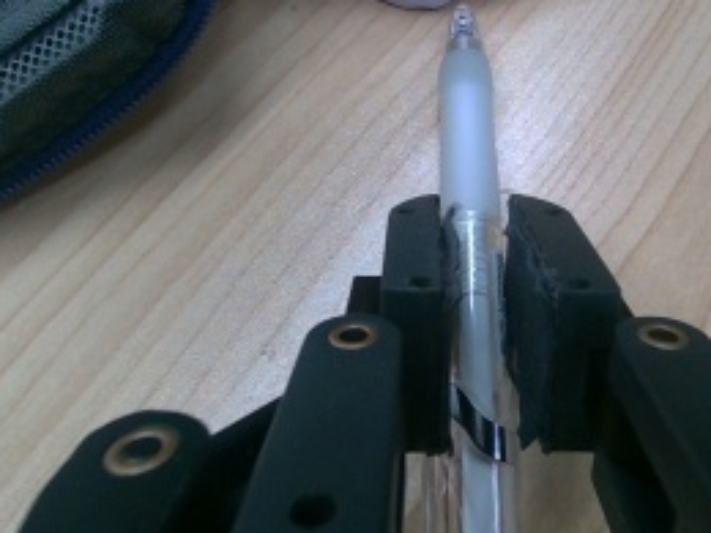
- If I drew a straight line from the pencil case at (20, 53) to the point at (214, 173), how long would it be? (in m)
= 0.041
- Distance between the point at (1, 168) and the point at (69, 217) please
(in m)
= 0.015
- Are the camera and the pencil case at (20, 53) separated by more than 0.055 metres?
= yes
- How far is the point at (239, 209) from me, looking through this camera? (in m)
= 0.127
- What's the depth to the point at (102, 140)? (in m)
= 0.139
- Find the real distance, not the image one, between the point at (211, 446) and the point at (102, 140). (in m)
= 0.097
